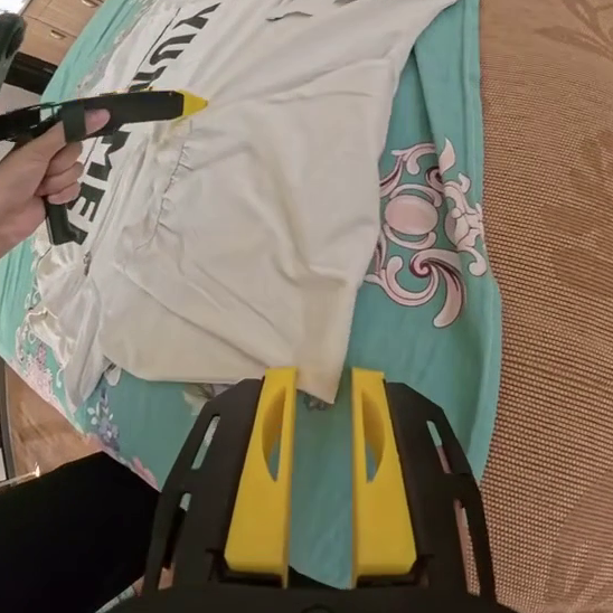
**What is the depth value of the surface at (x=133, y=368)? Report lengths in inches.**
10 inches.

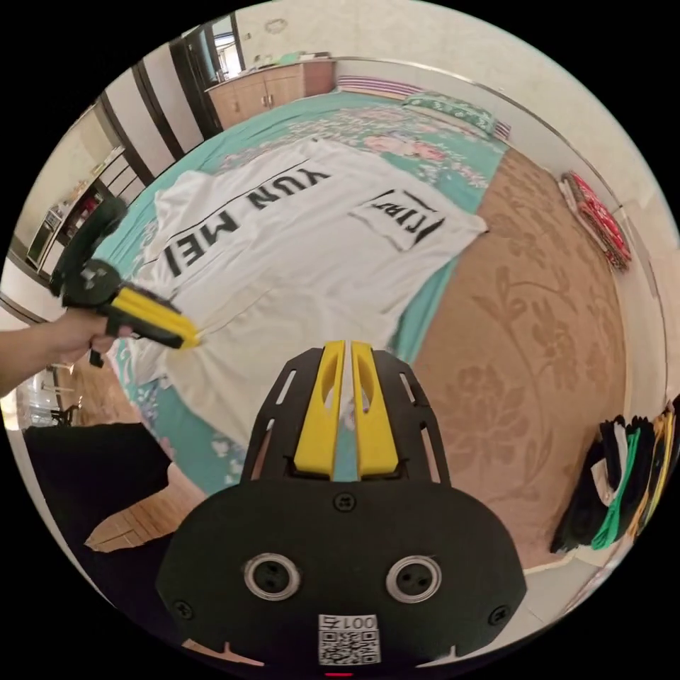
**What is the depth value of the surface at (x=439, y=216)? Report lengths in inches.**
12 inches.

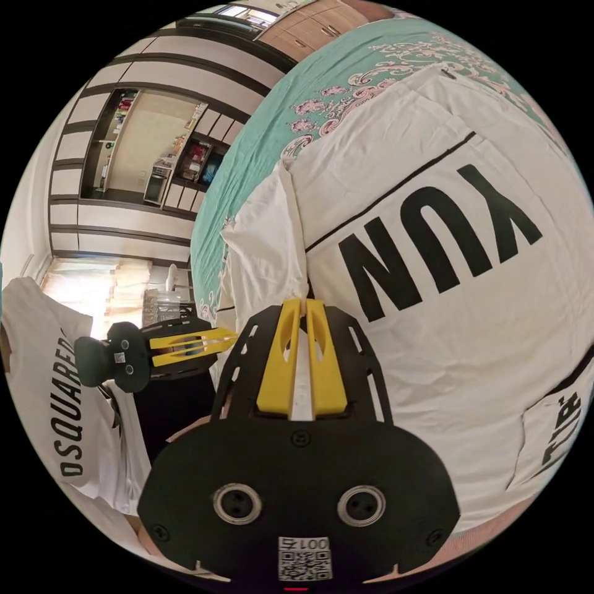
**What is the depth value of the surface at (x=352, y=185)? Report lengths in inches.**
6 inches.

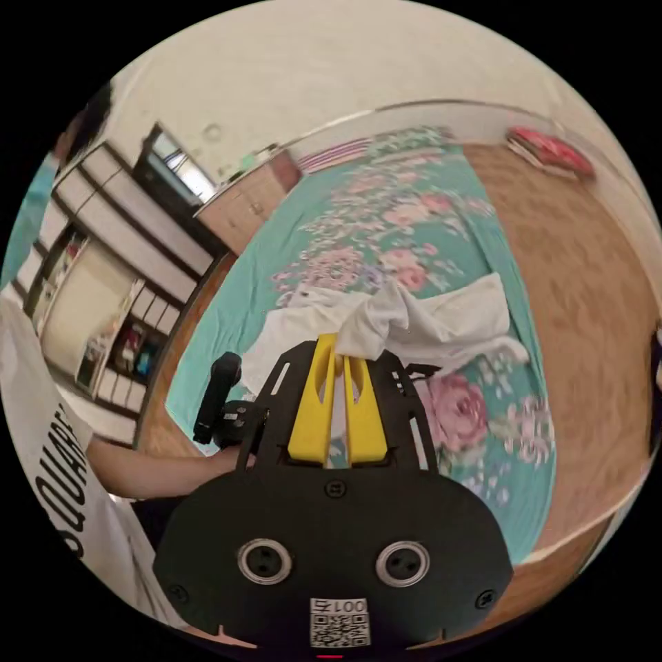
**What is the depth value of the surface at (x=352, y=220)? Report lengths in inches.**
26 inches.

